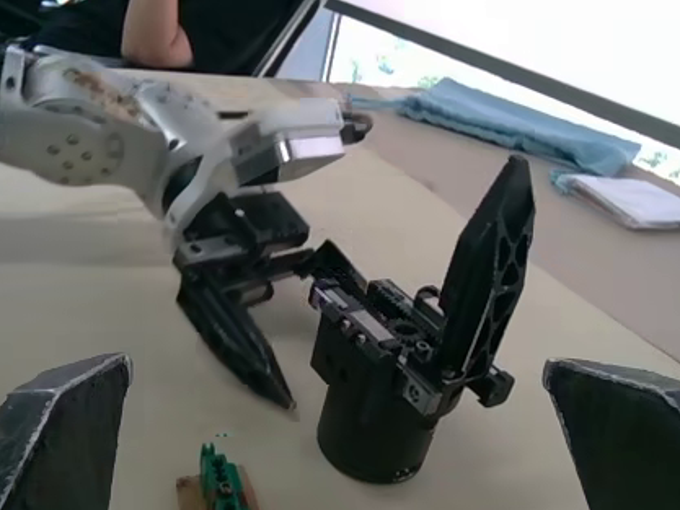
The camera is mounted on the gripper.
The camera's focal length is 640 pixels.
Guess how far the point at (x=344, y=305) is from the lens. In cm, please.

about 24.7 centimetres

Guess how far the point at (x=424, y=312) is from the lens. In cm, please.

about 24.8 centimetres

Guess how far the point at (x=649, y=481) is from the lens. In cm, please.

about 7.9 centimetres

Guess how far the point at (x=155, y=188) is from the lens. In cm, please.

about 32.8 centimetres

